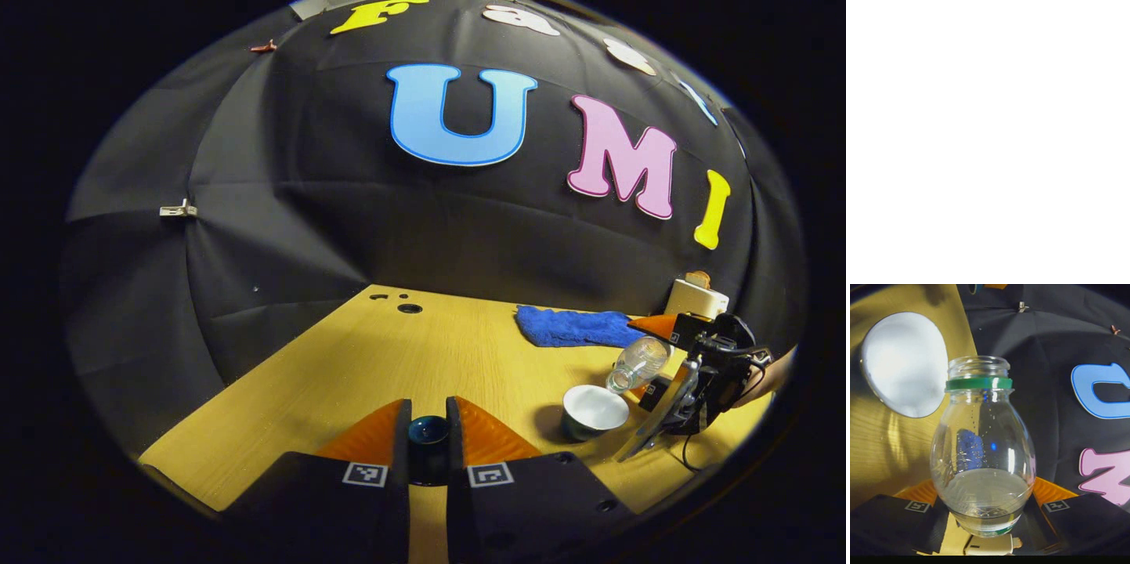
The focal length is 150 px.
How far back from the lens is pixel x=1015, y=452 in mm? About 76 millimetres
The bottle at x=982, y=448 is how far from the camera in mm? About 72 millimetres
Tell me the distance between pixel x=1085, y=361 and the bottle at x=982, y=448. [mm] About 531 millimetres
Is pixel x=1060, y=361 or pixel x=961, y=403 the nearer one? Pixel x=961, y=403
